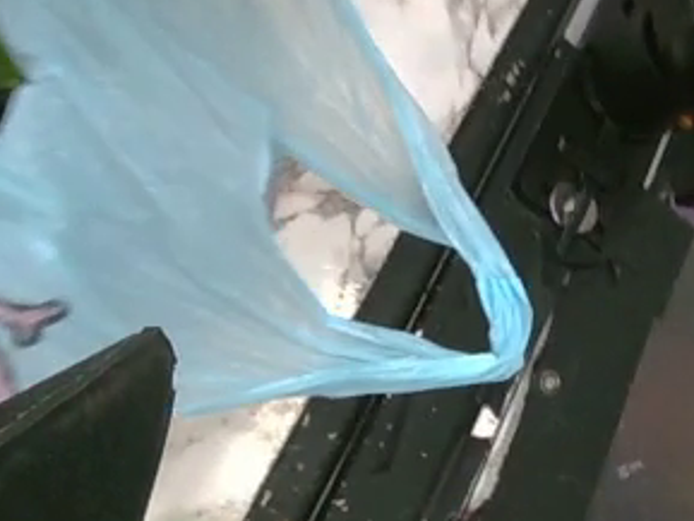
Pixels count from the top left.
> is the camera less than 60 cm away from pixel (x=68, y=46)
yes
> What is the depth value of pixel (x=224, y=68), in centimeters? Digits only.
26.4
> From this vantage point, how far off is pixel (x=685, y=330), in centimeters? Digits only.
51.7
> Roughly how far is pixel (x=145, y=258) from pixel (x=649, y=106) in the actual scene, in centimeters? Digits only.
33.4
> Need to know if pixel (x=663, y=409) is further from the camera than pixel (x=145, y=258).
yes
> Camera-to-pixel (x=649, y=106) range, in centimeters? Digits only.
49.3
